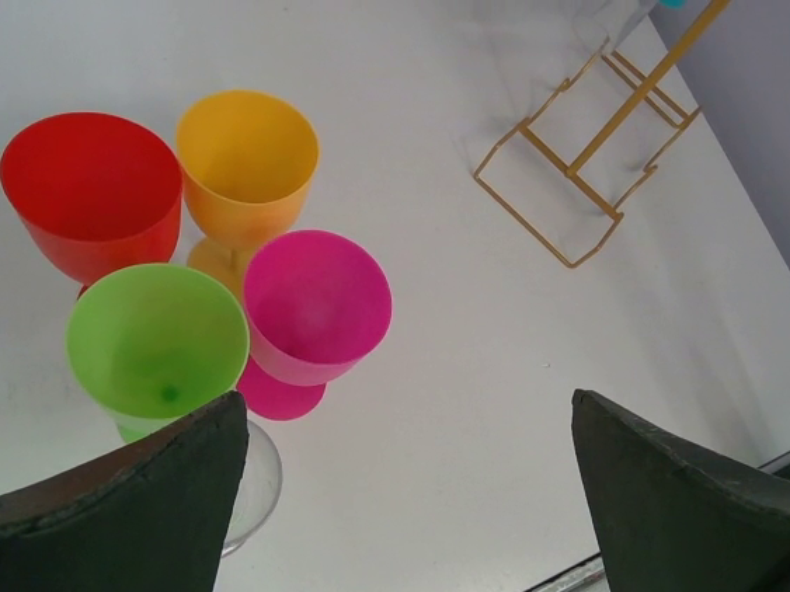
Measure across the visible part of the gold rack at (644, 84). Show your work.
Actual span ≈ 15.8 cm
Opposite edges: (580, 69), (665, 151)
Span in the image = √((665 − 580)² + (151 − 69)²) = 118 px
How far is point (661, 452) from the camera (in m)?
0.10
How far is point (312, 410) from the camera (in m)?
0.45
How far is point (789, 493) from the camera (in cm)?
7.9
